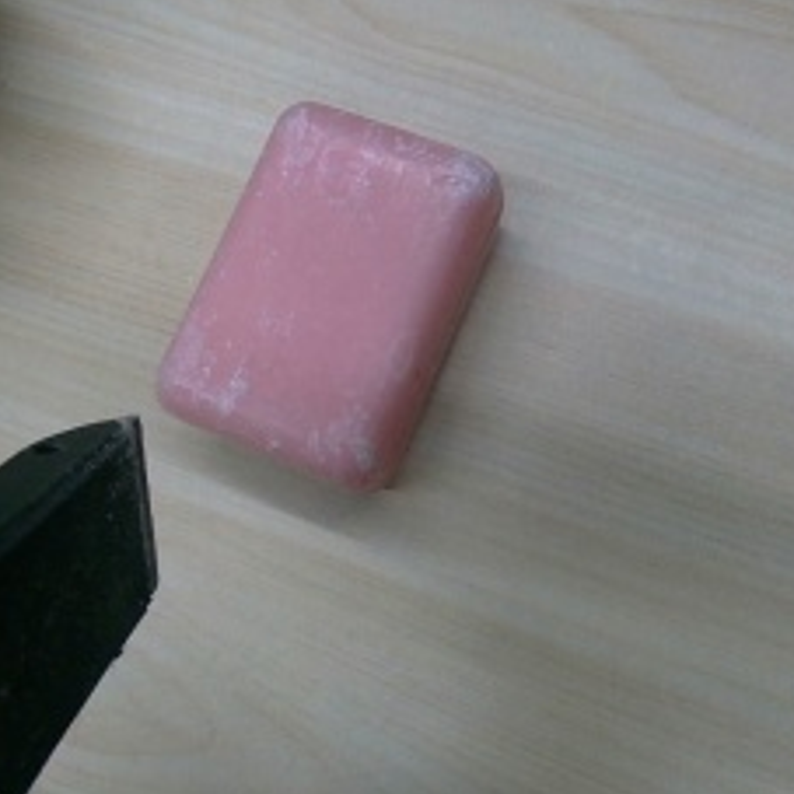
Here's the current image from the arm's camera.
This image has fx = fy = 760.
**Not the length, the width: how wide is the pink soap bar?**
Approximately 52 mm.

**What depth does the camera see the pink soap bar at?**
Approximately 155 mm.

